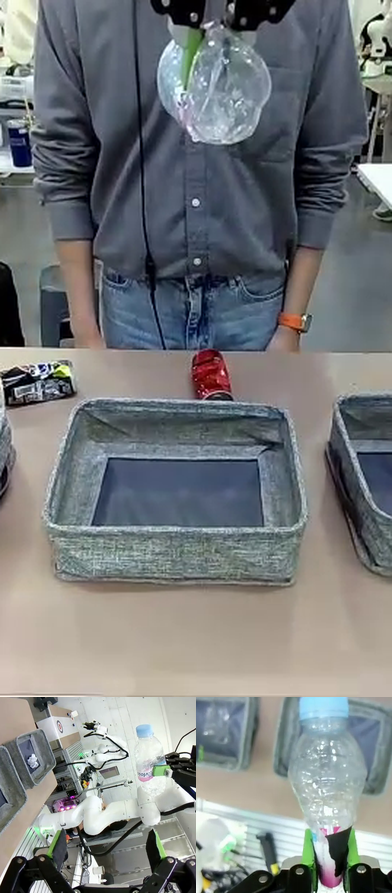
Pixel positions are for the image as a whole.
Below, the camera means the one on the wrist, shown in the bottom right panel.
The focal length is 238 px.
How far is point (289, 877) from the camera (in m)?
0.113
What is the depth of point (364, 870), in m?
0.114
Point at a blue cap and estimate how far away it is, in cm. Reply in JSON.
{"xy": [325, 705], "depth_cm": 13.3}
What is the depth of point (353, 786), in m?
0.130
